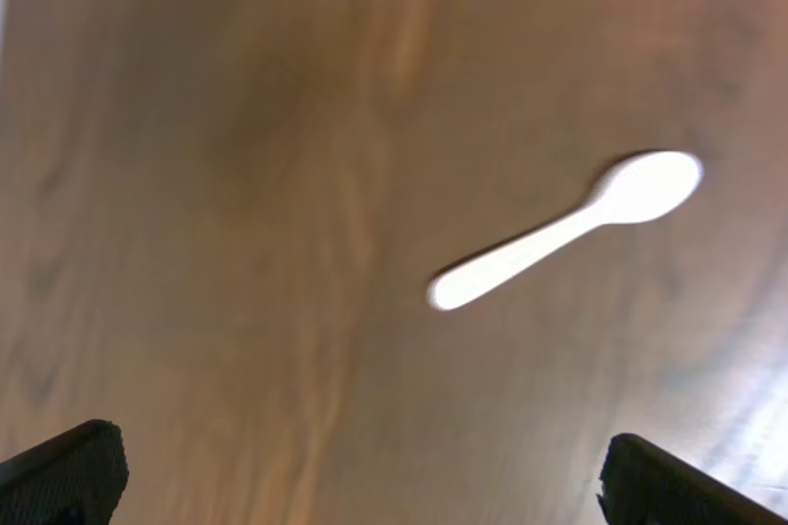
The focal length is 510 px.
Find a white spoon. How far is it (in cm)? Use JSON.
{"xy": [650, 182], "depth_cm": 28.1}
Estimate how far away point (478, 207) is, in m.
0.31
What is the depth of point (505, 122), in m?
0.30
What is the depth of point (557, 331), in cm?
30.5
